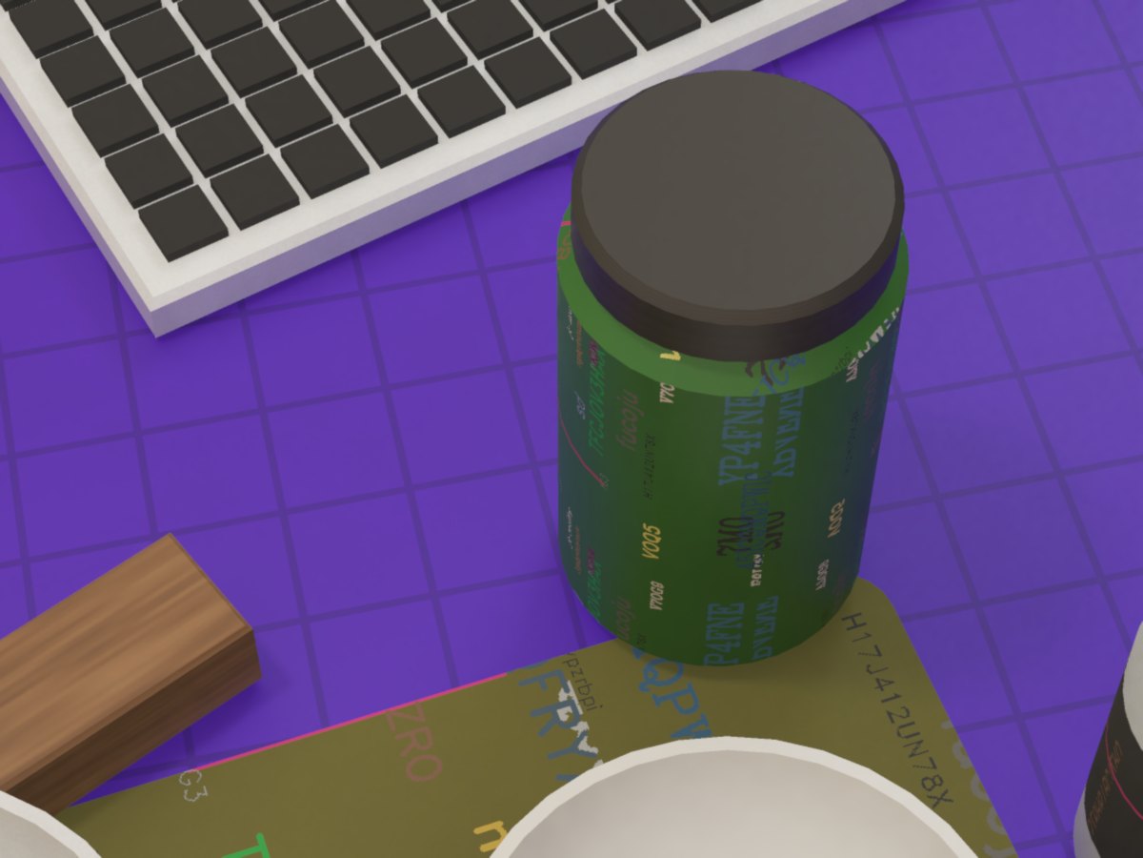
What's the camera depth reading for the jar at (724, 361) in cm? About 48.7 centimetres
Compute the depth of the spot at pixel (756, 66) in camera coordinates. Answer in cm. About 67.6 centimetres
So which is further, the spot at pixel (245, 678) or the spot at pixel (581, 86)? The spot at pixel (581, 86)
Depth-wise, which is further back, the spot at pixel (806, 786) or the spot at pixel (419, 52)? The spot at pixel (419, 52)
